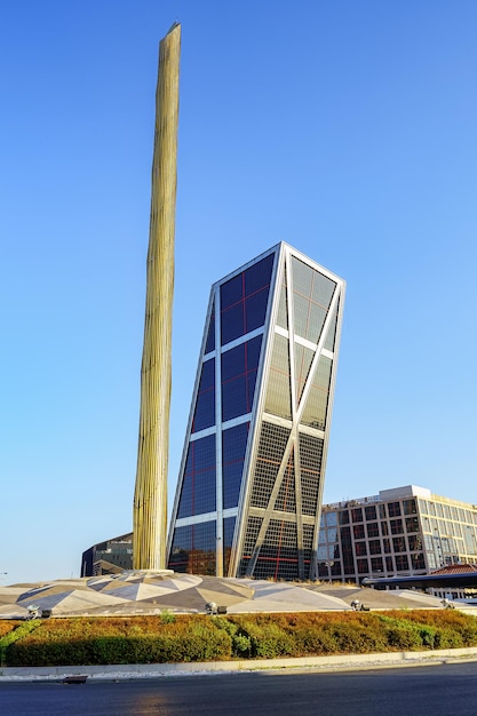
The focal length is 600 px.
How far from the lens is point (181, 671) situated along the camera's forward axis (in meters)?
24.0

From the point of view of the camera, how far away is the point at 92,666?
79.9 feet

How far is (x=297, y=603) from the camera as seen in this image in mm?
39844

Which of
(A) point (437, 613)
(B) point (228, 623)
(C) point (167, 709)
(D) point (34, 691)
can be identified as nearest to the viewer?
(C) point (167, 709)

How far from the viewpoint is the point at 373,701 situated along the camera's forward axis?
51.4 ft

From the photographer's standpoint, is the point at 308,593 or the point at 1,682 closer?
the point at 1,682

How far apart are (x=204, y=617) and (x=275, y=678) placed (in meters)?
8.98

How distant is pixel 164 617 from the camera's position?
1134 inches

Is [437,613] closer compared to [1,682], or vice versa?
[1,682]

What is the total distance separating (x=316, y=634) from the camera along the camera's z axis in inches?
1092

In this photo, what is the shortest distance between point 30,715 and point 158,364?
49.5 meters

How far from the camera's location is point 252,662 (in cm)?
2495

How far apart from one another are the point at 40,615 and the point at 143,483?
2701 cm

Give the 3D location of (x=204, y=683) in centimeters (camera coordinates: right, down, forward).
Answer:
(-121, 1144, 2109)

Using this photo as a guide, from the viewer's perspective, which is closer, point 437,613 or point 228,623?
point 228,623

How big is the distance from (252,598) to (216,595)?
2.81 meters

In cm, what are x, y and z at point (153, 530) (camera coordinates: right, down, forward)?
(-812, 1651, 5753)

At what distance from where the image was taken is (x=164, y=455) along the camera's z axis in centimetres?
6041

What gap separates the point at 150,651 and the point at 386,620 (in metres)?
13.7

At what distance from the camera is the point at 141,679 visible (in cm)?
2288

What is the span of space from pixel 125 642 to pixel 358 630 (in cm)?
1137

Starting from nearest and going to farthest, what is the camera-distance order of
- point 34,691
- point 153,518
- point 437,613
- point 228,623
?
point 34,691
point 228,623
point 437,613
point 153,518

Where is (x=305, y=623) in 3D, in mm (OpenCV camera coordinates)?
(3297, 12992, 29312)
